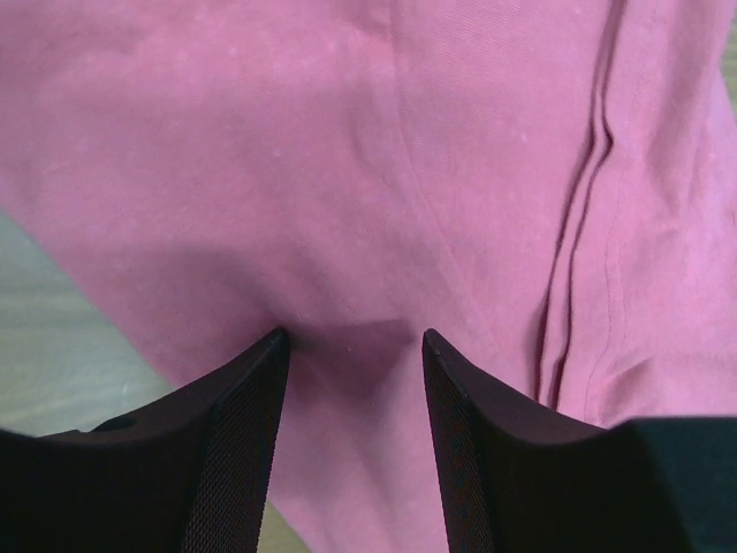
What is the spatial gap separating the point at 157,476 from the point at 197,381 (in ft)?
0.14

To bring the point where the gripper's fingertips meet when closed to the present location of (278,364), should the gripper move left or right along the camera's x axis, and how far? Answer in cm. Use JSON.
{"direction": "left", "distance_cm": 2.0}

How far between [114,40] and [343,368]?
0.12m

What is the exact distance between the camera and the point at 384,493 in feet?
0.56

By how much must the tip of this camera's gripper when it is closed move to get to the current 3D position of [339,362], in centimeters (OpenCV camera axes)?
(-0.5, 0.9, 0.6)

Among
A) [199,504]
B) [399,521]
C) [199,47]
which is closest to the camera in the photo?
[199,504]

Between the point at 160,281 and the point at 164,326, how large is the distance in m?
0.01

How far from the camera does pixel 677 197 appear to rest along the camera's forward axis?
16.8 centimetres

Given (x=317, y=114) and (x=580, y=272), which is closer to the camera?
(x=317, y=114)

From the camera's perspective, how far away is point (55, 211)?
12.8cm

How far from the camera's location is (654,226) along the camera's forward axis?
6.75 inches

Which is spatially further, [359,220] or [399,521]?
[399,521]

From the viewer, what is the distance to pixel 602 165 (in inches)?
6.45

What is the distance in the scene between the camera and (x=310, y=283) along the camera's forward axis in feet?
0.48

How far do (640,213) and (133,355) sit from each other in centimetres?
18.8

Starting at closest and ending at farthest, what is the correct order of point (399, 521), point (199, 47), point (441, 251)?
point (199, 47)
point (441, 251)
point (399, 521)

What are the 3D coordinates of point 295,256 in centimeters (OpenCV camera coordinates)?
(-2.4, -0.8, 14.2)

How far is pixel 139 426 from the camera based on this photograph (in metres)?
0.07

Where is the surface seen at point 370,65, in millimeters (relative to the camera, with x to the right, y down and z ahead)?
(0, -67, 138)

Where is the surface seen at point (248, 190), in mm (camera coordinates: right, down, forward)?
(-38, -28, 138)

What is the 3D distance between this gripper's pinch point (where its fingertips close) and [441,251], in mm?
42

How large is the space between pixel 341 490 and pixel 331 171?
0.383ft

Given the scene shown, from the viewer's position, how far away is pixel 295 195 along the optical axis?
140mm

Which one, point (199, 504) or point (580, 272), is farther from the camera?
point (580, 272)

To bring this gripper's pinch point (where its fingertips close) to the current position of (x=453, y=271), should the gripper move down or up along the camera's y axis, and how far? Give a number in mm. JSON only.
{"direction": "up", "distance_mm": 22}

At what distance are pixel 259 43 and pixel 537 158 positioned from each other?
0.10m

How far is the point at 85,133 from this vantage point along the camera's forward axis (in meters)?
0.12
